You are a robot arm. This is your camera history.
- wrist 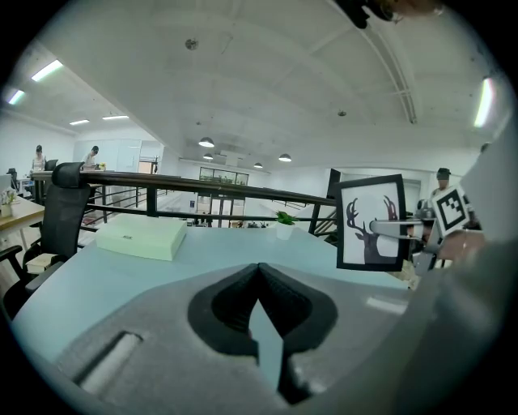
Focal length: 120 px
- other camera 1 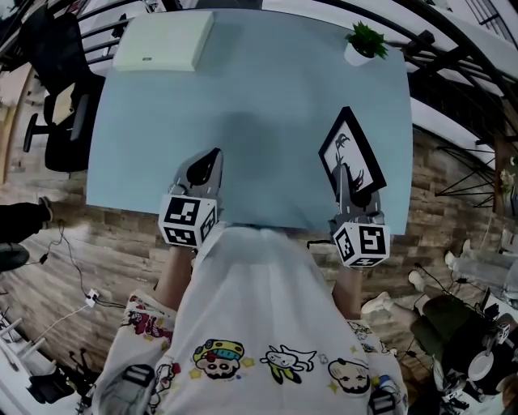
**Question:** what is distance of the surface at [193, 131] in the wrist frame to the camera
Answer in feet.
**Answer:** roughly 13 feet

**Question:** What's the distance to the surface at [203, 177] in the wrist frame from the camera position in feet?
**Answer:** roughly 19 feet

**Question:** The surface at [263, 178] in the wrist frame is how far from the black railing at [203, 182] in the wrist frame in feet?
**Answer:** roughly 20 feet

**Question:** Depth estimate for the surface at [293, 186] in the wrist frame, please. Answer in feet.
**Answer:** roughly 18 feet

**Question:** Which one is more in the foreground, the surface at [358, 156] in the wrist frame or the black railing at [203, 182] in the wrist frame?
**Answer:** the black railing at [203, 182] in the wrist frame

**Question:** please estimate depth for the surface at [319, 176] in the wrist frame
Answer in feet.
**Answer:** roughly 14 feet

